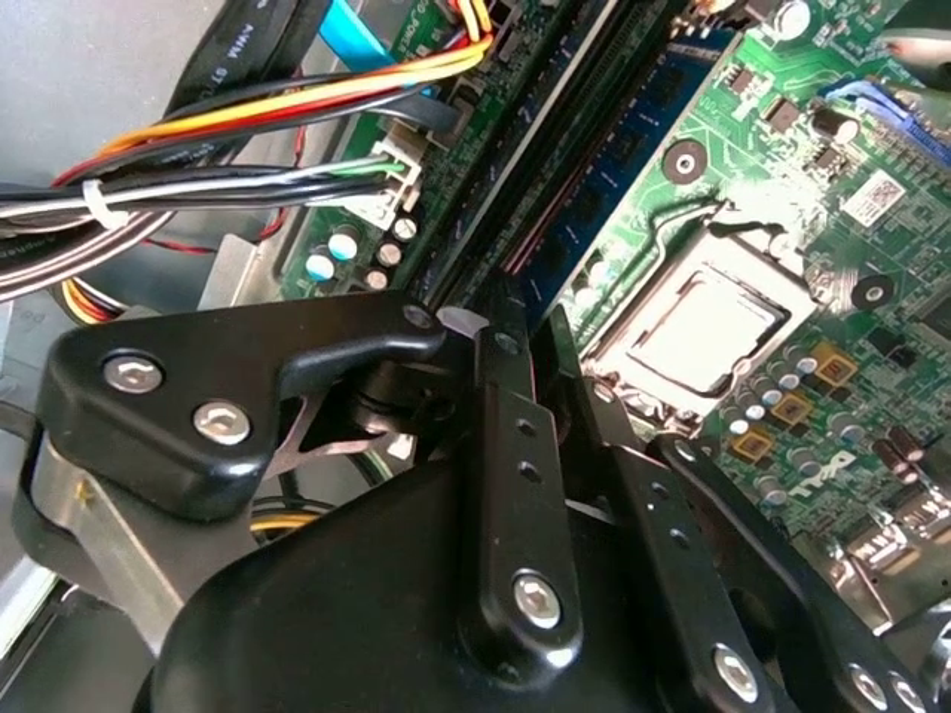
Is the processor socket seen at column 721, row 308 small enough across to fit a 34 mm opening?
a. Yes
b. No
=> b
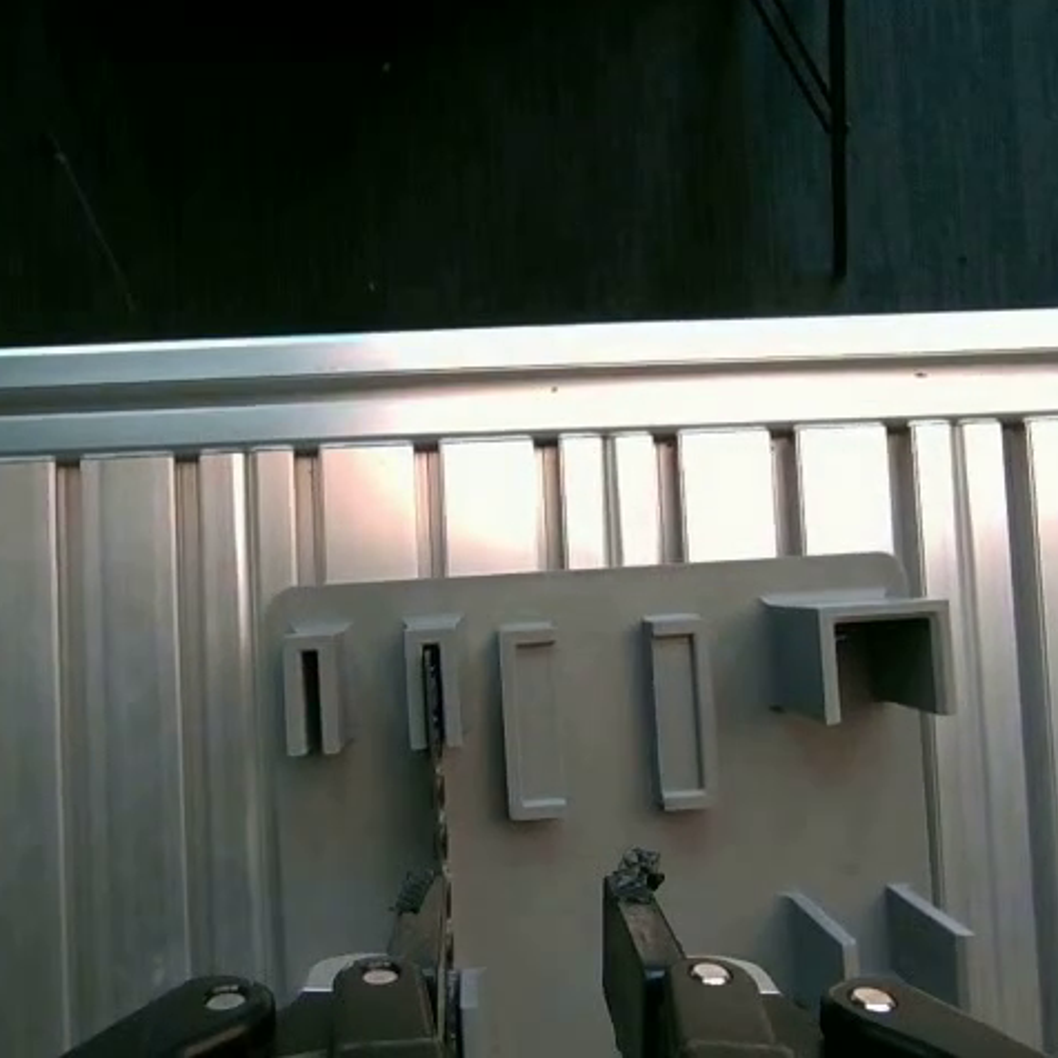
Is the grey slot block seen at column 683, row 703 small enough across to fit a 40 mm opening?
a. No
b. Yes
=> b
